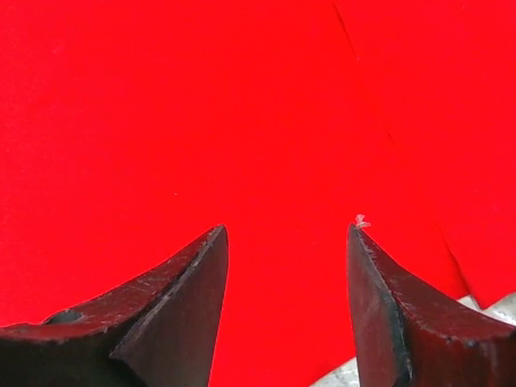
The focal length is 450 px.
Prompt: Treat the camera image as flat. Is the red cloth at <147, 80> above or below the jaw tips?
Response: Above

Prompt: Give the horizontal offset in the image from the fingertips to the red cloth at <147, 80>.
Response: Left: 8.0 cm

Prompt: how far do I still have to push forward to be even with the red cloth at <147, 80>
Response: About 11.8 cm

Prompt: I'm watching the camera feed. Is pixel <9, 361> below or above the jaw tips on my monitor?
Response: Below

